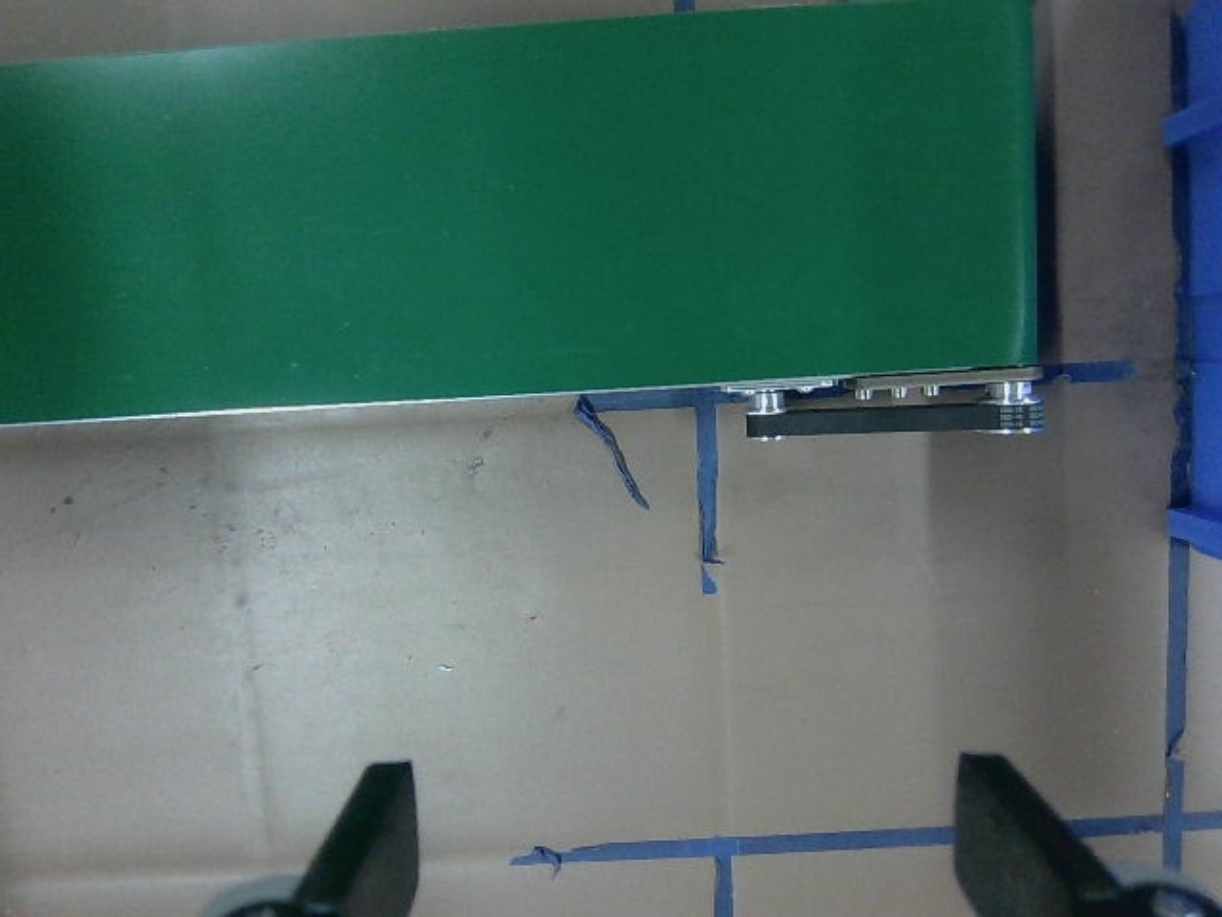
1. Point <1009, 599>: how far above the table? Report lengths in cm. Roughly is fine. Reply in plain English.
Relative to the table, the height of point <1009, 599> is 0 centimeters.
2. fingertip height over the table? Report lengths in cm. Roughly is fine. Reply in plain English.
The tool tip's height over the table is 30 centimeters.
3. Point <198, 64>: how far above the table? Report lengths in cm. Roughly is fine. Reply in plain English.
Relative to the table, the height of point <198, 64> is 7 centimeters.
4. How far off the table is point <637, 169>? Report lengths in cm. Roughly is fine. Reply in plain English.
Point <637, 169> is 7 centimeters above the table.
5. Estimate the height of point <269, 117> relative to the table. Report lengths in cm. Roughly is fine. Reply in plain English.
Measured up from the table, point <269, 117> is at 7 centimeters.
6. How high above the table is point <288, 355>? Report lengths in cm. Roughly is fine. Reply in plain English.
Measured up from the table, point <288, 355> is at 7 centimeters.
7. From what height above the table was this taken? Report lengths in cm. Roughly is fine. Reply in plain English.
The lens's height over the table is 45 centimeters.
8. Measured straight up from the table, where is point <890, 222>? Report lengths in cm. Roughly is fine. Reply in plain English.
Point <890, 222> is 7 centimeters above the table.
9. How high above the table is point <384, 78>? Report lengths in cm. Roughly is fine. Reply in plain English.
Measured up from the table, point <384, 78> is at 7 centimeters.
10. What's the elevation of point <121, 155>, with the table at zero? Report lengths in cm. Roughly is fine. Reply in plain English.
Point <121, 155> is 7 centimeters above the table.
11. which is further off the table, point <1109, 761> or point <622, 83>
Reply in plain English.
The one that's higher is point <622, 83>.
